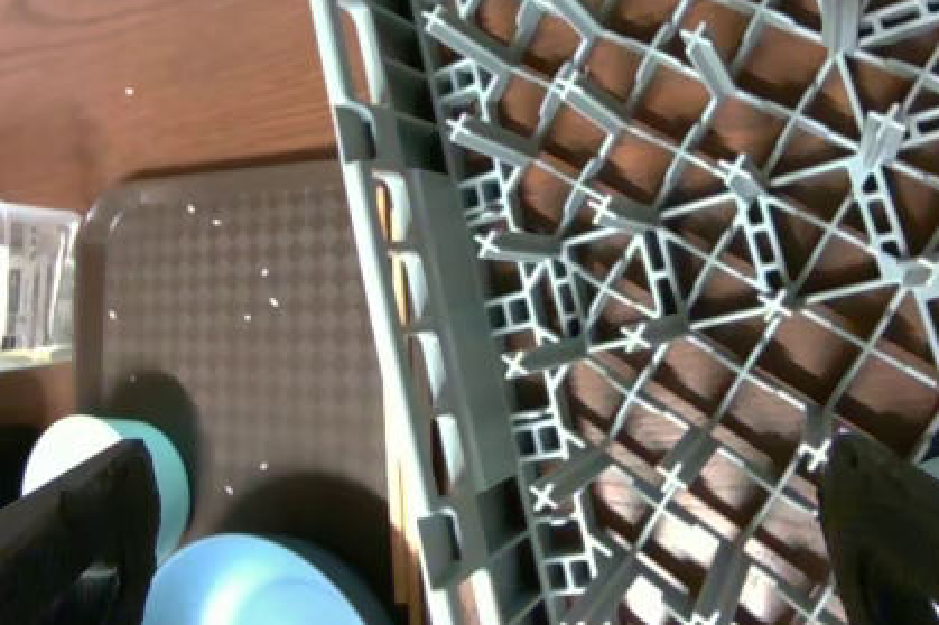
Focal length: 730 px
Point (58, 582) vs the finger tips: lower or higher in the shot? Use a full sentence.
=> In the shot, point (58, 582) appears lower than the finger tips.
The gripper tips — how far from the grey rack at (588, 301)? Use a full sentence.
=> The distance from the fingertips to the grey rack at (588, 301) is 28.3 centimeters.
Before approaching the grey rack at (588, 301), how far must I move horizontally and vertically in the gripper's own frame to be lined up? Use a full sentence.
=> Aligning the claw with the grey rack at (588, 301) in the gripper's own frame takes 4.6 centimeters right and 11.6 centimeters down.
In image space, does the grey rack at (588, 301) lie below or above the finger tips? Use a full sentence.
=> The grey rack at (588, 301) appears above the finger tips in the picture.
